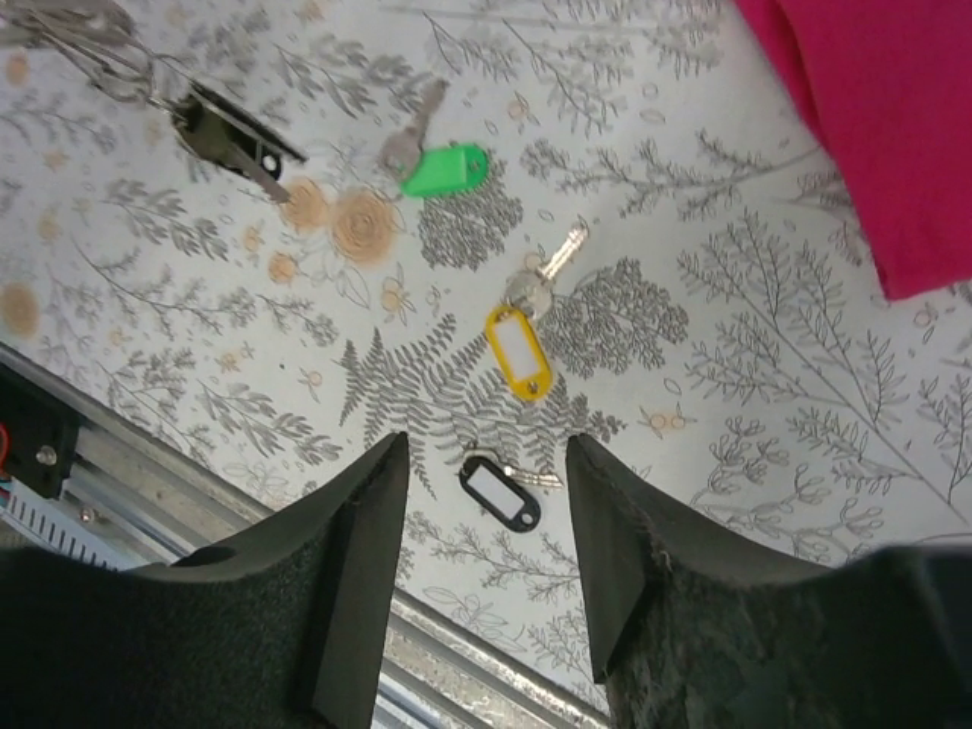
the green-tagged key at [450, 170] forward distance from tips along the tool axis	0.182 m
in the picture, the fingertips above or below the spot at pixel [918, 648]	above
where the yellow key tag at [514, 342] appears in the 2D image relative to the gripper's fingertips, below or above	above
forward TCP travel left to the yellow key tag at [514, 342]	0.117 m
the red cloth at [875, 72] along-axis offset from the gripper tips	0.139 m
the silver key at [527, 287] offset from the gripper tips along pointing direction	0.135 m
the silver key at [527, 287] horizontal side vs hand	right
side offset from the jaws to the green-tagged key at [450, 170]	left by 0.020 m
